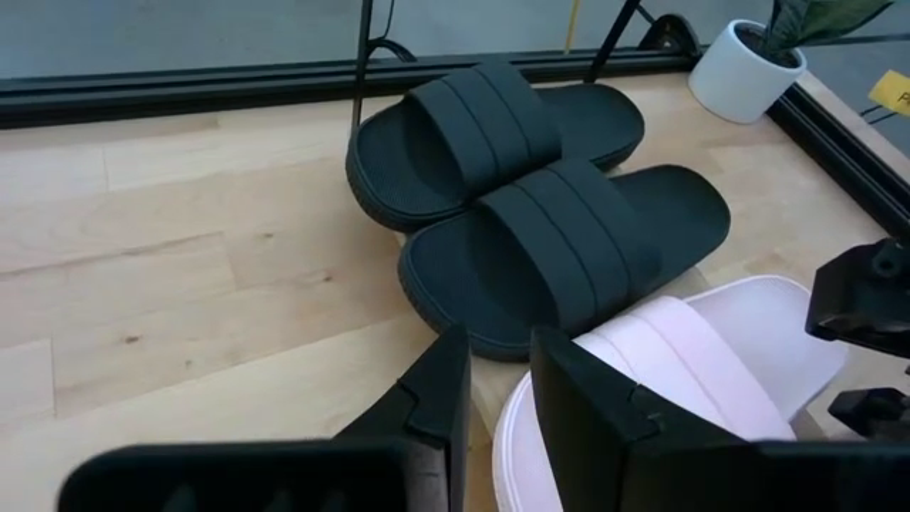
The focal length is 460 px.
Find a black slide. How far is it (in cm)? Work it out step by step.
Pixel: (573, 241)
Opposite edges: (529, 175), (602, 321)
Size in the image = √((602 - 529)² + (321 - 175)²) = 163 px
Real size ≈ 8.8 cm
Distance = focal length · real size / size in the image = 460 · 8.8 / 163 = 24.8 cm
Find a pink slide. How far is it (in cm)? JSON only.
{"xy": [715, 347], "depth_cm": 21.5}
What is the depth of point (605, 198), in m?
0.250
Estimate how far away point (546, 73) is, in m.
0.477
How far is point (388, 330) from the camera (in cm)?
29.3
